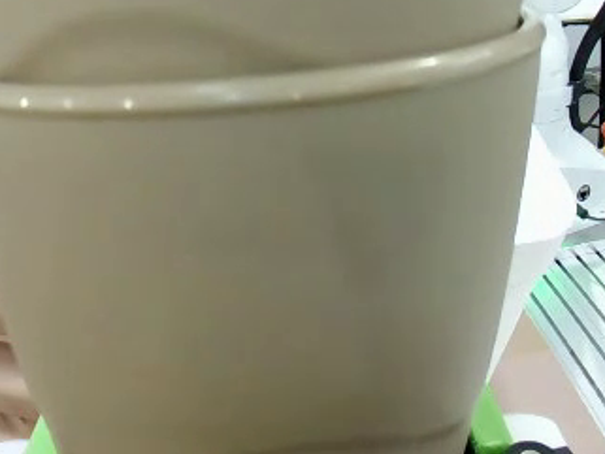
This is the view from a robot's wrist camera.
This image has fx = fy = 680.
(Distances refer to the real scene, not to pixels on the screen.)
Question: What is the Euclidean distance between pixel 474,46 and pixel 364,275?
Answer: 2.5 cm

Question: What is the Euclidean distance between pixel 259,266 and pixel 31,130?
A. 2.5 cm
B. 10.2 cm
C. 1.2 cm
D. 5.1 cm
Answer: A. 2.5 cm

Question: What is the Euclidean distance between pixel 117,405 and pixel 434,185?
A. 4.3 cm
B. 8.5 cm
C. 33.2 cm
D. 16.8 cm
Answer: A. 4.3 cm

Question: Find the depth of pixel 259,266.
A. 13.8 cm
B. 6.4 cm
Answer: B. 6.4 cm

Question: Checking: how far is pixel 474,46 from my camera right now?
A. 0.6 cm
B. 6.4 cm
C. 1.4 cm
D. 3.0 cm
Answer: B. 6.4 cm

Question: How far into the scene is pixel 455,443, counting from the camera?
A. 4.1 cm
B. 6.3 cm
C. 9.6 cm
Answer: C. 9.6 cm

